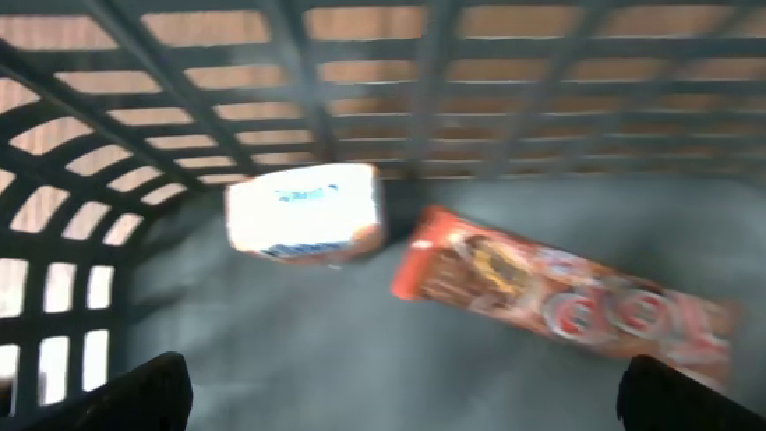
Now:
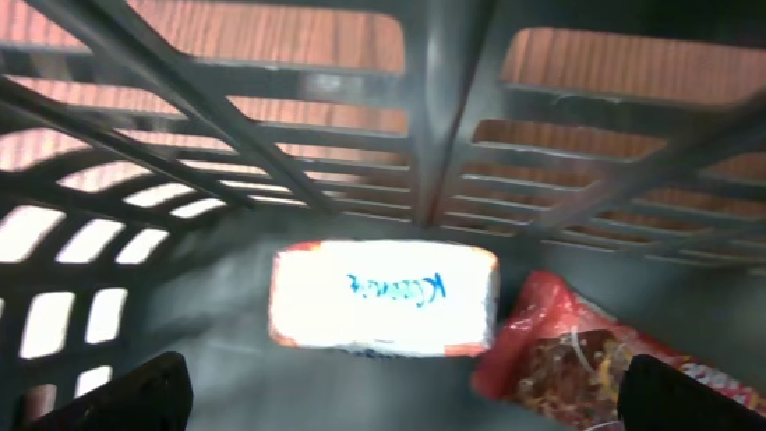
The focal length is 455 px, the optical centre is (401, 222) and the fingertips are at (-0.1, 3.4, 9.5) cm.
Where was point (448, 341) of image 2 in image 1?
[352, 227]
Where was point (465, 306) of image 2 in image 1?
[359, 203]
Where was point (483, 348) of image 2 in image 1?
[375, 228]
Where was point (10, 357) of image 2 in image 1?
[36, 310]
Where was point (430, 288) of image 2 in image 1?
[332, 190]
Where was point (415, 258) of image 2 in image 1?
[321, 178]
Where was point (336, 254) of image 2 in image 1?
[267, 185]
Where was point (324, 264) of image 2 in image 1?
[260, 188]
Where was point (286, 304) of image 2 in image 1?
[239, 220]
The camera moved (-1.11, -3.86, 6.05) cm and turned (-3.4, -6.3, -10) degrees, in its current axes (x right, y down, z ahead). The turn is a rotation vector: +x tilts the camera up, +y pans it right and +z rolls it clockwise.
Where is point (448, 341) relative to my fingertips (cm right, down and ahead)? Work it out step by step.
Same point in image 1: (352, 227)
Lens distortion: small
Without the rotation = (352, 227) rotated by (3.4, 6.3, 10) degrees = (404, 196)
Disparity in y = 196 - 341 = -145 px
Pixels from centre = 196 - 222 = -26 px
Depth = (focal length * move down - pixels from centre * move ahead) / disparity = (455 * (-3.86) - (-26) * 6.05) / (-145) = (-1756.3 - (-157.3)) / (-145) = -1599 / (-145) = 11.0 cm
Right of the camera = (x - centre x) * depth / focal length = (448 - 401) * 11.0 / 455 = 1.1 cm
Down from the camera = (y - centre y) * depth / focal length = (341 - 222) * 11.0 / 455 = 2.9 cm
From the fingertips = (right, down, depth) - fingertips = (1.1, 2.9, 11.0) - (-0.1, 3.4, 9.5) = (1.2, -0.5, 1.5) cm
Would closing now pinch that exact spot? no
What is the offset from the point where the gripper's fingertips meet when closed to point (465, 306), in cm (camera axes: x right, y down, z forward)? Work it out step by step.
Same point in image 1: (359, 203)
Lens distortion: small
Without the rotation = (359, 203) rotated by (3.4, 6.3, 10) degrees = (415, 173)
Disparity in y = 173 - 306 = -133 px
Pixels from centre = 173 - 222 = -49 px
Depth = (focal length * move down - pixels from centre * move ahead) / disparity = (455 * (-3.86) - (-49) * 6.05) / (-133) = (-1756.3 - (-296.45)) / (-133) = -1459.85 / (-133) = 11.0 cm
Right of the camera = (x - centre x) * depth / focal length = (465 - 401) * 11.0 / 455 = 1.5 cm
Down from the camera = (y - centre y) * depth / focal length = (306 - 222) * 11.0 / 455 = 2.0 cm
From the fingertips = (right, down, depth) - fingertips = (1.5, 2.0, 11.0) - (-0.1, 3.4, 9.5) = (1.6, -1.4, 1.5) cm
Would closing now pinch that exact spot? no
